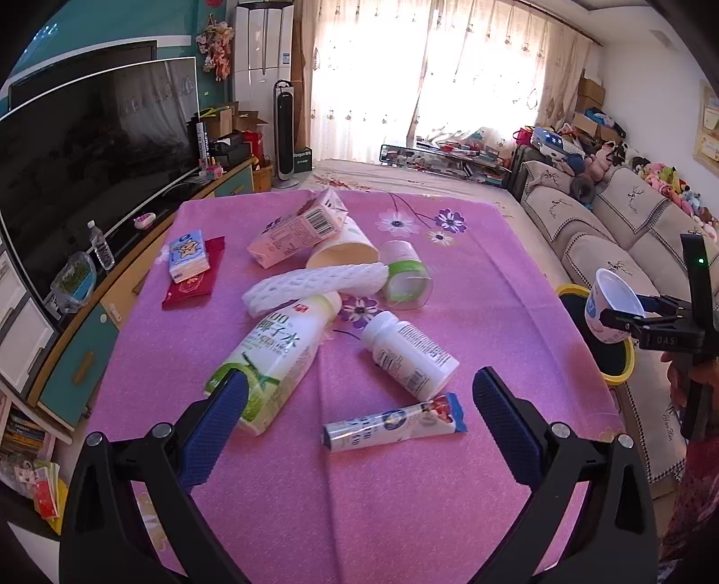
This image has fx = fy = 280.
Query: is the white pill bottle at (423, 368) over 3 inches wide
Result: No.
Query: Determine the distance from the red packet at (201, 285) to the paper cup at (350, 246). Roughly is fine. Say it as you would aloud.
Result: Eight inches.
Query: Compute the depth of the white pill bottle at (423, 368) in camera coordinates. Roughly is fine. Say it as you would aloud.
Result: Eight inches.
